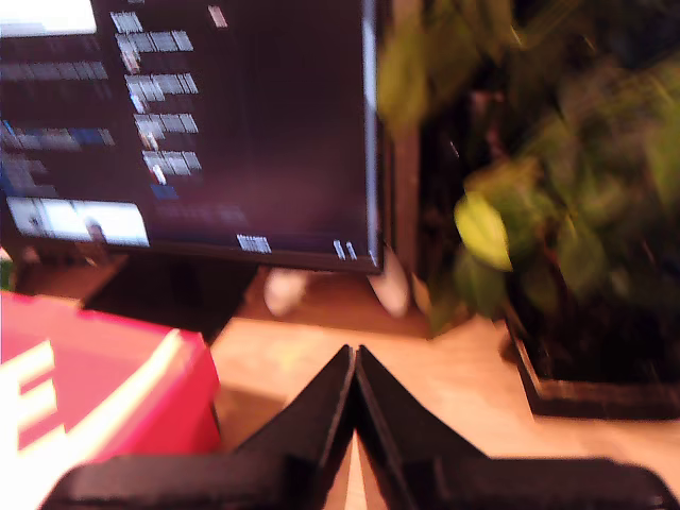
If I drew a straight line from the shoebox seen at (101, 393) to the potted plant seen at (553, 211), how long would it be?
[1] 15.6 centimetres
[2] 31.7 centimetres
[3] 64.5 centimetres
[2] 31.7 centimetres
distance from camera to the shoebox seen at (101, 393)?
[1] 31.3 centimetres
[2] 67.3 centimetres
[1] 31.3 centimetres
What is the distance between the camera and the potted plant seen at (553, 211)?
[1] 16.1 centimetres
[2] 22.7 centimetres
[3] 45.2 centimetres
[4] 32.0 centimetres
[4] 32.0 centimetres
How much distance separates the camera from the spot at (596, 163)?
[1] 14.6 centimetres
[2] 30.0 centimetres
[2] 30.0 centimetres
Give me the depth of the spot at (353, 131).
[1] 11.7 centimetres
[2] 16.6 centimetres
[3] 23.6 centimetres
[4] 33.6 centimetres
[4] 33.6 centimetres
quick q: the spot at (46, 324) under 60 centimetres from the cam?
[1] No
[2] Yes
[2] Yes
